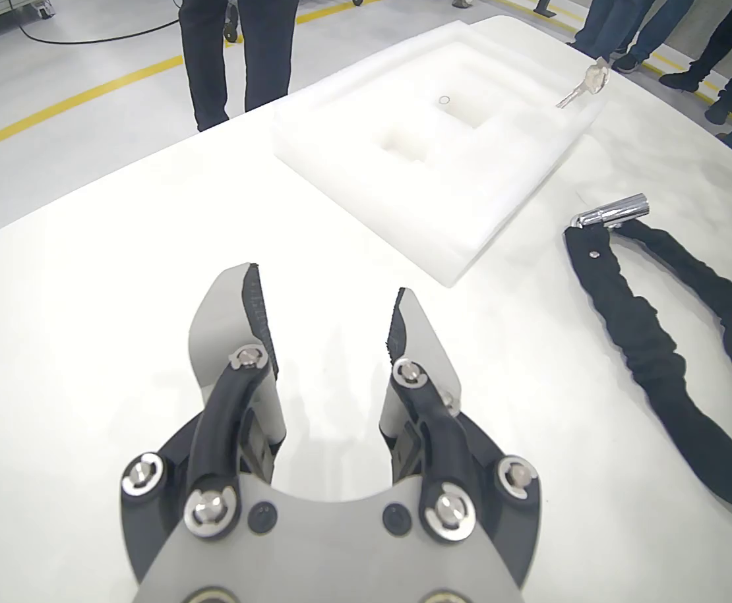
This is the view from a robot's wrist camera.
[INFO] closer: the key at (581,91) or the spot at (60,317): the spot at (60,317)
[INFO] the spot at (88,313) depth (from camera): 7 in
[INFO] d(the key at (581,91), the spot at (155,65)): 75 in
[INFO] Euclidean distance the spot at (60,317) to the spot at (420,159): 11 in
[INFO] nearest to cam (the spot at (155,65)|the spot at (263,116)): the spot at (263,116)
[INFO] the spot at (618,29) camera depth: 59 in
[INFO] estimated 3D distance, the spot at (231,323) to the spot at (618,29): 92 in
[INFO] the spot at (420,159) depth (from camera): 11 in
